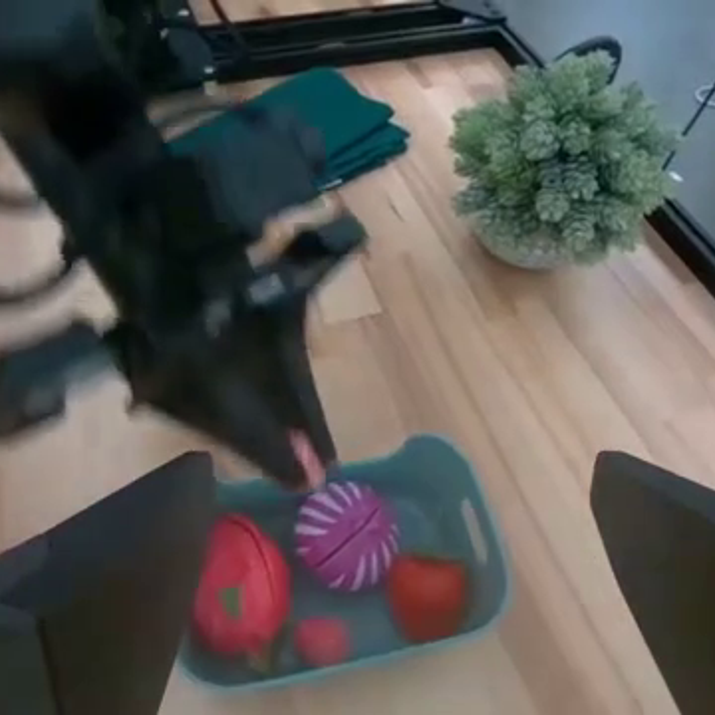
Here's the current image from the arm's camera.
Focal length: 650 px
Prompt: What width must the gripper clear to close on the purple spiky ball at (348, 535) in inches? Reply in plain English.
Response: The physical width of the purple spiky ball at (348, 535) comes out to 2.0 inches.

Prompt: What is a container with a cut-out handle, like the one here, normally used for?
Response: It is used for holding and carrying small items.

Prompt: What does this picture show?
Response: A black robot arm reaches into a teal bin of red, pink and purple toy-like items on a wooden table, with a potted plant and a folded green cloth nearby.

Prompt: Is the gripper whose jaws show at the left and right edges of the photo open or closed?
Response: It is open.

